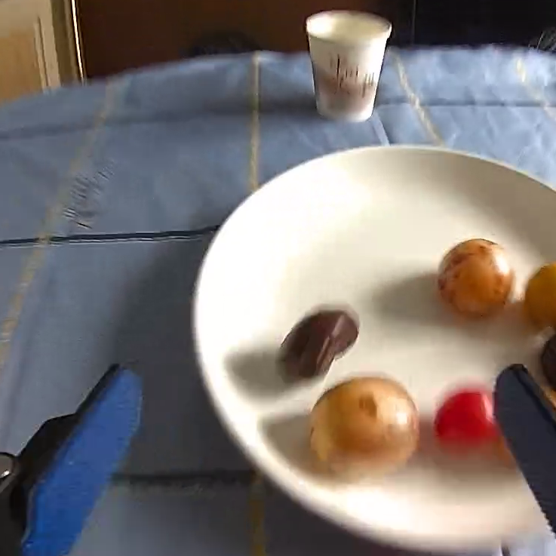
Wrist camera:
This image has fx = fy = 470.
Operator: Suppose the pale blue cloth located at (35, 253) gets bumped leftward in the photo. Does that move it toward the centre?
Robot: No.
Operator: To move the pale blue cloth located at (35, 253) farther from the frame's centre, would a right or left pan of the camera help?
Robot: Right.
